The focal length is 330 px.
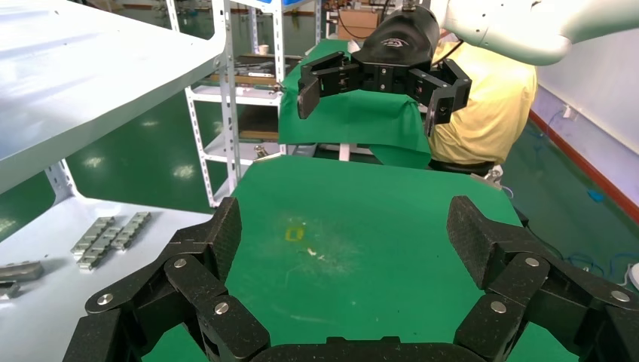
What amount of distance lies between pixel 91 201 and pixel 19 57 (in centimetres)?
44.4

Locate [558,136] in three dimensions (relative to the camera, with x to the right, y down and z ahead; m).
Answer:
(2.129, -0.430, 2.902)

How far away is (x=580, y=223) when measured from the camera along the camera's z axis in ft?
6.70

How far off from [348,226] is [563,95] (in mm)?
3265

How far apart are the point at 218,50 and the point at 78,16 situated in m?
0.26

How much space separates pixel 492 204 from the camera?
2.277 feet

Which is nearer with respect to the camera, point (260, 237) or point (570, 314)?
point (570, 314)

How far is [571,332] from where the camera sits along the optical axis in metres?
0.10

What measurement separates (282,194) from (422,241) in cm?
29.2

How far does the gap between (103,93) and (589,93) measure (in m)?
3.38

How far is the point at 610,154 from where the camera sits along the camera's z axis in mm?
2378

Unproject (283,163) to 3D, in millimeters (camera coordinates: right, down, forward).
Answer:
(-88, -52, 790)

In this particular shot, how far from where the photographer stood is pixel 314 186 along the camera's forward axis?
71.7cm

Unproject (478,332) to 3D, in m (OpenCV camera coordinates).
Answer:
(0.038, 0.036, 0.079)

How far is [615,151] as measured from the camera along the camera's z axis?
2.35 meters

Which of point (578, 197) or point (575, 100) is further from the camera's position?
point (575, 100)

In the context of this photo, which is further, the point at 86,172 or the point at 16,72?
the point at 86,172

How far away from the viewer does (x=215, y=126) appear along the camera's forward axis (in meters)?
2.66

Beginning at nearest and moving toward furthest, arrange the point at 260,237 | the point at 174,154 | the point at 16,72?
the point at 16,72
the point at 260,237
the point at 174,154

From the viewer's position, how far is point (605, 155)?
7.917ft

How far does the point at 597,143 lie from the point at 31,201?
3902mm

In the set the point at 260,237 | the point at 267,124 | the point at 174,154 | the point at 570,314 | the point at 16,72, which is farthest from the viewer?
the point at 174,154

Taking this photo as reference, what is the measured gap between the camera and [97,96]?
394 millimetres
